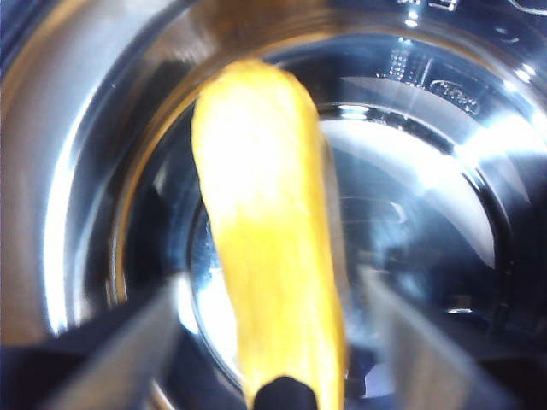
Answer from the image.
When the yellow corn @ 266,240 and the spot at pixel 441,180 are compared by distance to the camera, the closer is the yellow corn @ 266,240.
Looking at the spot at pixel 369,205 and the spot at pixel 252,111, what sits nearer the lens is the spot at pixel 252,111.
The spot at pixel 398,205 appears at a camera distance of 16.9 centimeters.
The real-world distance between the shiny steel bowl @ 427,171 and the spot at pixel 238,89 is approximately 9.7 centimeters.
